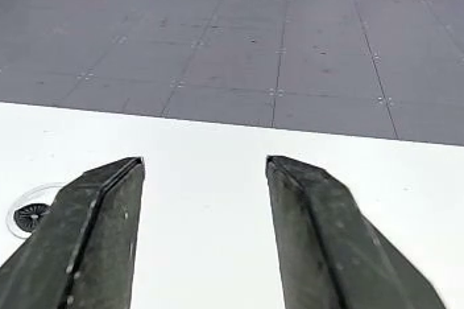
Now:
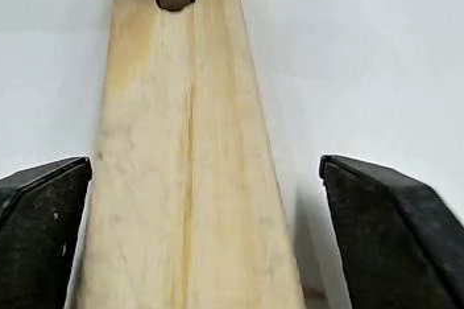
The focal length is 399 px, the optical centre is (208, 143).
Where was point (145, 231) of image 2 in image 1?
out of view
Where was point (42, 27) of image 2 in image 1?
out of view
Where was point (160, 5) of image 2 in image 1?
out of view
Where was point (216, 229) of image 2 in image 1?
out of view
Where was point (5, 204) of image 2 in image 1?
on the gripper
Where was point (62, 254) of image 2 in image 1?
on the gripper
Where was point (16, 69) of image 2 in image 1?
out of view
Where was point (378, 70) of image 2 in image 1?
out of view
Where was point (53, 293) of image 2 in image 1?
on the gripper
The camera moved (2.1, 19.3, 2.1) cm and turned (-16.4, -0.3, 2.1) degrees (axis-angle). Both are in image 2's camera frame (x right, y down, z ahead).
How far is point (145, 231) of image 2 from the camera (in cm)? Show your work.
In image 1: out of view, so can't triangulate
Estimated depth ≈ 8.1 cm
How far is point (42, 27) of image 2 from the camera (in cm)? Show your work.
In image 1: out of view, so can't triangulate
Estimated depth ≈ 14.2 cm
